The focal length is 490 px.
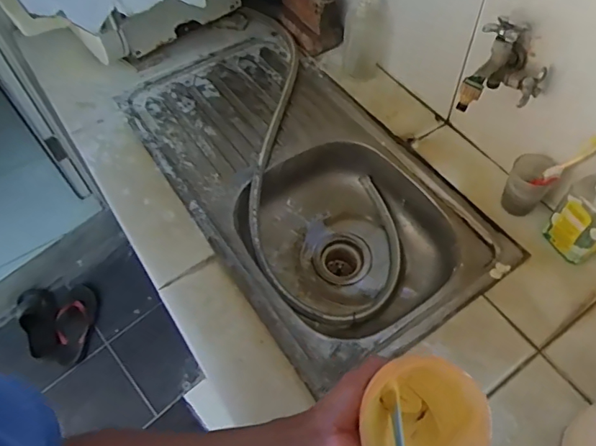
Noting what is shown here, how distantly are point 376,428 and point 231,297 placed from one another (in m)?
0.322

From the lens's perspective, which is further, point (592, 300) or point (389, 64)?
point (389, 64)

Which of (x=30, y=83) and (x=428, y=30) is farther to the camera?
(x=30, y=83)

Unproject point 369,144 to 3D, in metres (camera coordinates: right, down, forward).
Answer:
(0.135, -0.148, 0.917)

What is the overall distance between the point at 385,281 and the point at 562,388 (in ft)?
1.044

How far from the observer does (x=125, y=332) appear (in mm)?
1623

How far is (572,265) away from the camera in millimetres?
741

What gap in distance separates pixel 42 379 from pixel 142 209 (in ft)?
3.234

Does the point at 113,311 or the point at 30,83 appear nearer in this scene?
the point at 30,83

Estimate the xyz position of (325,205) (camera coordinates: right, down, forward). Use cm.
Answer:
(5.4, -3.5, 95.9)

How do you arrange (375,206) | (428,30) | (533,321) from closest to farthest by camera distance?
(533,321) < (428,30) < (375,206)

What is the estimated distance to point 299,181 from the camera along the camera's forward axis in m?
0.931

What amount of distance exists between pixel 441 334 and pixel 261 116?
521 millimetres

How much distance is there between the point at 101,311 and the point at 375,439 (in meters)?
1.359

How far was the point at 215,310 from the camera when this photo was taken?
73.7 centimetres

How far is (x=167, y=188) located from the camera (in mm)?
867

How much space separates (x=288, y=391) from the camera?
698 millimetres

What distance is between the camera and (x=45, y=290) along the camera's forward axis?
5.670ft

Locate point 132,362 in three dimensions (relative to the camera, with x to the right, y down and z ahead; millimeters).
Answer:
(-549, 460, 1662)

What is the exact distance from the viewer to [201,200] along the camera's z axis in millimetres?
853

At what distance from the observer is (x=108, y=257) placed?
1.738 meters

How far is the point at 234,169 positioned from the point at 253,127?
0.111m

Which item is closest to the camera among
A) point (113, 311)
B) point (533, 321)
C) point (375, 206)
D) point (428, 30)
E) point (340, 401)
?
point (340, 401)
